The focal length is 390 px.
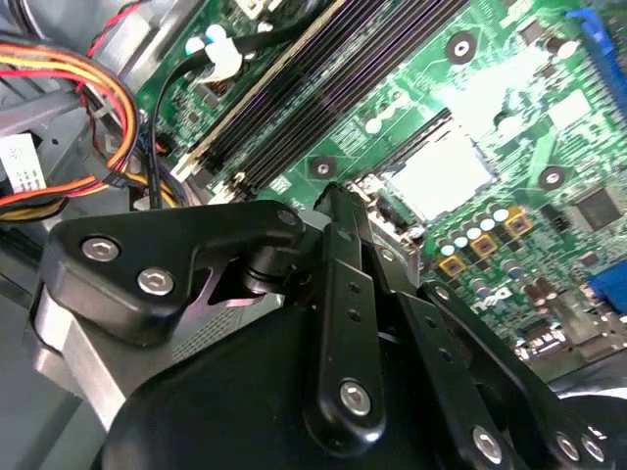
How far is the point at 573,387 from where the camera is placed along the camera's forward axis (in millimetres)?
176

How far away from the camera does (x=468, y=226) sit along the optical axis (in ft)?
0.62

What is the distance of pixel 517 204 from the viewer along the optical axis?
0.19m

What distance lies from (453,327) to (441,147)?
0.09 metres

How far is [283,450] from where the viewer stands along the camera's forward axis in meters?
0.06

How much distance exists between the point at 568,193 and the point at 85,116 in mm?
232

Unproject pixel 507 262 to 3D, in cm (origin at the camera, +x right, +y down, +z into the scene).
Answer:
(10.3, 1.6, 20.4)

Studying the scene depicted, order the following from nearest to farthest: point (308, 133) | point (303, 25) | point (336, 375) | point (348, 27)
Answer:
point (336, 375) < point (303, 25) < point (348, 27) < point (308, 133)

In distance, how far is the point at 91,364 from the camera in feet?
0.23

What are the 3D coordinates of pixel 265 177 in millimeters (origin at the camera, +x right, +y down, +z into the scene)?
(-22, -26, 185)

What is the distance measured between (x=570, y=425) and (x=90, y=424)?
0.682ft

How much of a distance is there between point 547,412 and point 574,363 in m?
0.14

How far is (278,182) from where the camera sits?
189 millimetres

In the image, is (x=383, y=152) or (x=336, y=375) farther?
(x=383, y=152)

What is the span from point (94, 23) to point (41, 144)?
6.5cm

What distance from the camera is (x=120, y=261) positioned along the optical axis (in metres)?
0.07

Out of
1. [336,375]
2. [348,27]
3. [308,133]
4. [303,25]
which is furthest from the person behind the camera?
[308,133]

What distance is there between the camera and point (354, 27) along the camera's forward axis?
149mm

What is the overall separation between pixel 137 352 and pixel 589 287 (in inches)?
9.00

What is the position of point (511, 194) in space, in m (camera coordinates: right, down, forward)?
(0.096, -0.019, 0.186)

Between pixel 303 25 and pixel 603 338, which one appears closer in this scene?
pixel 303 25

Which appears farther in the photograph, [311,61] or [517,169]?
[517,169]

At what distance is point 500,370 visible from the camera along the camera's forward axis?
3.83 inches
